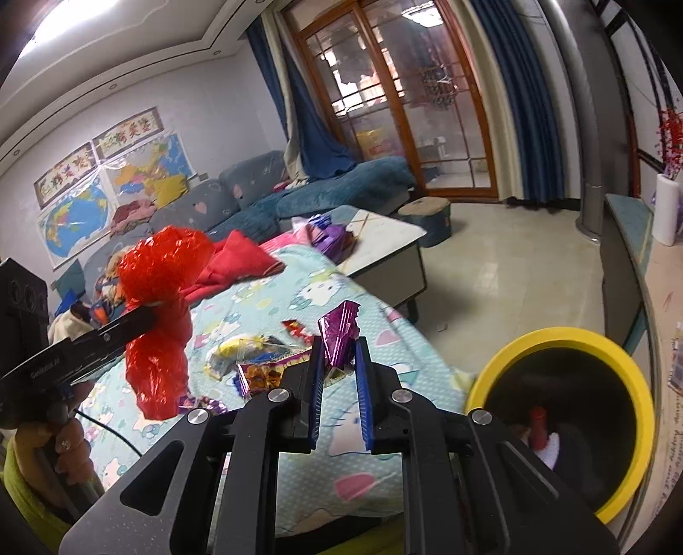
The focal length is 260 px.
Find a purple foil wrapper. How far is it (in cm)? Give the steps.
Position in the image: (337, 326)
Edges: (321, 334), (359, 334)
Size in the image = 359 - 321 = 38 px
Physical size ~ 1.8 cm
Depth = focal length * physical size / size in the image = 260 * 1.8 / 38 = 12.3 cm
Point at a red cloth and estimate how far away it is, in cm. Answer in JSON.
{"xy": [238, 259], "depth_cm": 60.8}
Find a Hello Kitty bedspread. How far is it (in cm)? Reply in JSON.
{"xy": [325, 484], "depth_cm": 17.7}
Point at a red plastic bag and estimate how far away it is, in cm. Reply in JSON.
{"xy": [169, 261], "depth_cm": 14.8}
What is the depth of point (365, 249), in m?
0.876
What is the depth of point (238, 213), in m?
2.555
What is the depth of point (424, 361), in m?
0.274
